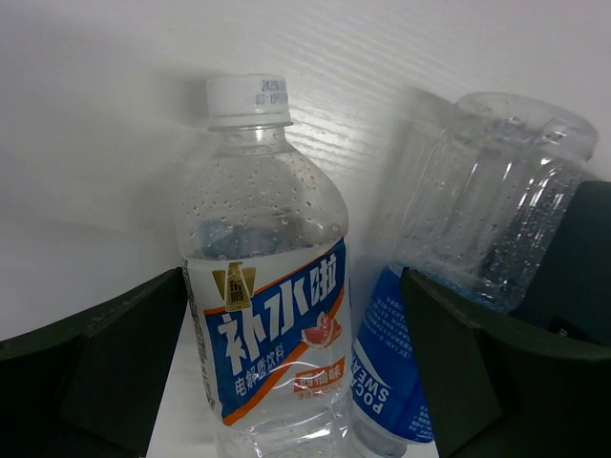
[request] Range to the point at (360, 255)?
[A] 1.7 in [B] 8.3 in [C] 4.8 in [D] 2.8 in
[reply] B
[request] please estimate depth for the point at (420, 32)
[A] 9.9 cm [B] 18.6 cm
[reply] B
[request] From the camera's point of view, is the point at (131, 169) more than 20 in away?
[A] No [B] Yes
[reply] A
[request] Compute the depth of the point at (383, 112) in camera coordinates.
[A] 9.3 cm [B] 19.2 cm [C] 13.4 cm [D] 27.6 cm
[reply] B
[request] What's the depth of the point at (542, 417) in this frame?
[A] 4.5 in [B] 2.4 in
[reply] B
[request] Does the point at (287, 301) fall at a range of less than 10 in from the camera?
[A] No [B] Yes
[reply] B
